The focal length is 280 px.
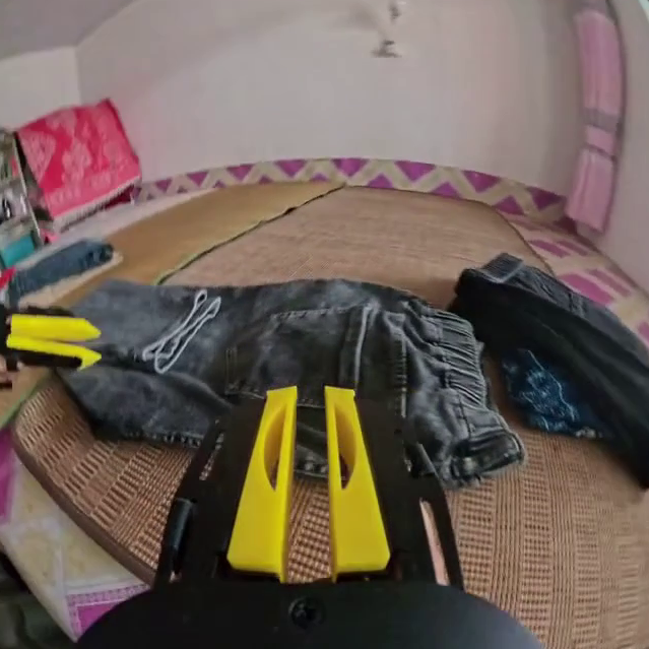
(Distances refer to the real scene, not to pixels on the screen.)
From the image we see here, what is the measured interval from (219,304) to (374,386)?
0.437 m

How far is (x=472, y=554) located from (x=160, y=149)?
4319 millimetres

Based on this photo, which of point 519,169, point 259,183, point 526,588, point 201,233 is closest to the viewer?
point 526,588

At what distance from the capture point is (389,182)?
98.97 inches

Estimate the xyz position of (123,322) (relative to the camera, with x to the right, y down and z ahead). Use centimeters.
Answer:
(-52.5, -2.9, 65.0)

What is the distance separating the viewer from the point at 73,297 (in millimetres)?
846

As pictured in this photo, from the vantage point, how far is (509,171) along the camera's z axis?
6.850 ft

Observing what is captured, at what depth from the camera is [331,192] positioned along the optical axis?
7.294 feet

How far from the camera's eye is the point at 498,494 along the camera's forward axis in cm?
30.6

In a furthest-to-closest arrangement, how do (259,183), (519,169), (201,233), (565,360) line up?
(259,183) → (519,169) → (201,233) → (565,360)

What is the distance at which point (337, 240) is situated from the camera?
1152 mm

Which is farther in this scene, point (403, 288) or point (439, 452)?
point (403, 288)

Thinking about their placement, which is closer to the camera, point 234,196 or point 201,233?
point 201,233

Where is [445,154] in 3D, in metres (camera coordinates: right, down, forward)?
(1.042, -1.533, 2.233)

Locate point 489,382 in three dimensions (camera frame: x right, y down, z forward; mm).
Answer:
(302, 93, 469)

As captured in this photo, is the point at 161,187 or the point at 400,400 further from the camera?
the point at 161,187

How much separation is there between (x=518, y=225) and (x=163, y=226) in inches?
90.86

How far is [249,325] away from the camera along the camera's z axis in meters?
0.593

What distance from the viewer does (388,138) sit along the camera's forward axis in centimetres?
232.7

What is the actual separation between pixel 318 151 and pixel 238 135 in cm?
90.5

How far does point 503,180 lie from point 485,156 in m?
0.249

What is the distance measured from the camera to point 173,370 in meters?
0.501

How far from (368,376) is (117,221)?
2.933 meters
